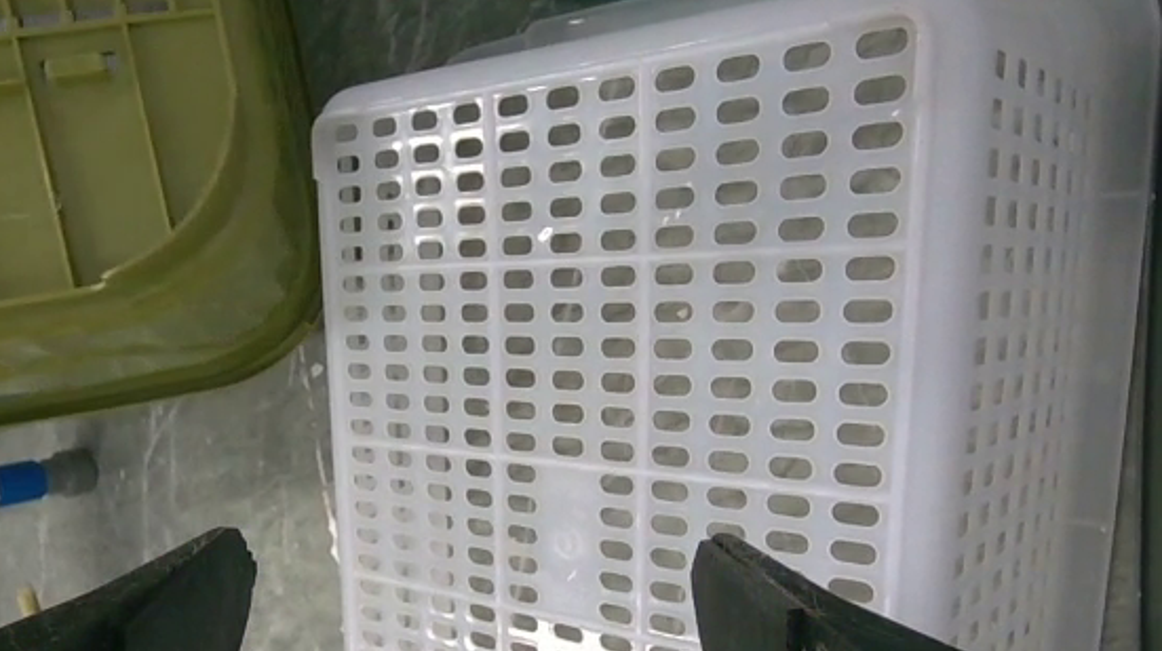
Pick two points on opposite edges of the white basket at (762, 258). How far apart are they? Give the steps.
Real size ≈ 24.6 cm
Edges: (338, 481), (1119, 434)
Apparent size = √((1119 - 338)² + (481 - 434)²) = 782 px
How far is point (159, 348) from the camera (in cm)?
31.1
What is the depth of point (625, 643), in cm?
23.7
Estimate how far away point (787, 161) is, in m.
0.189
